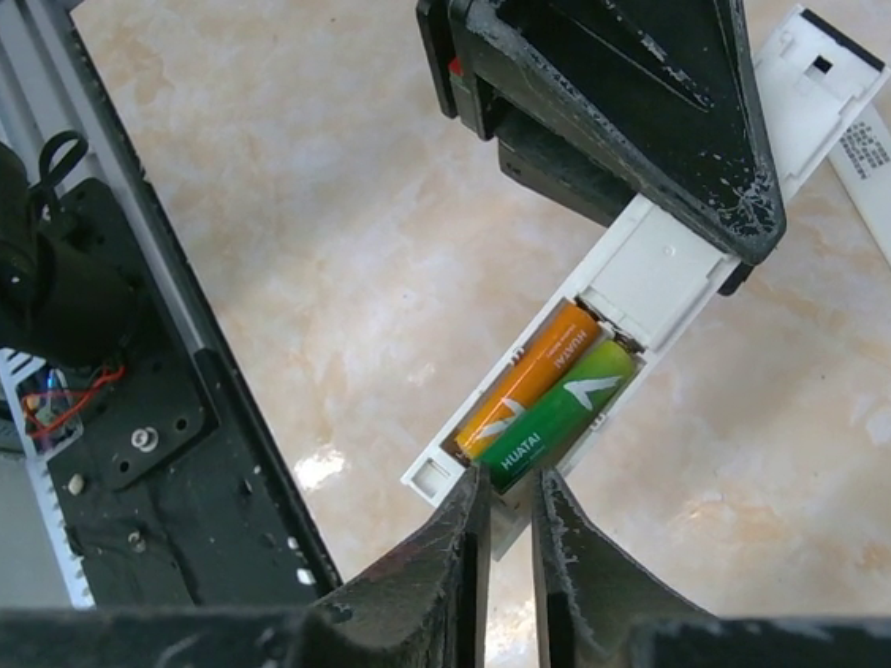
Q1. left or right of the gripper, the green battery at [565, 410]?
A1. right

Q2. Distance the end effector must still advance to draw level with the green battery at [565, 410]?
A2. 1.4 cm

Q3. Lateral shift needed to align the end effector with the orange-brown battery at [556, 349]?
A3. right 1.0 cm

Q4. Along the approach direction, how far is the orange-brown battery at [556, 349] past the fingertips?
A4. 2.6 cm

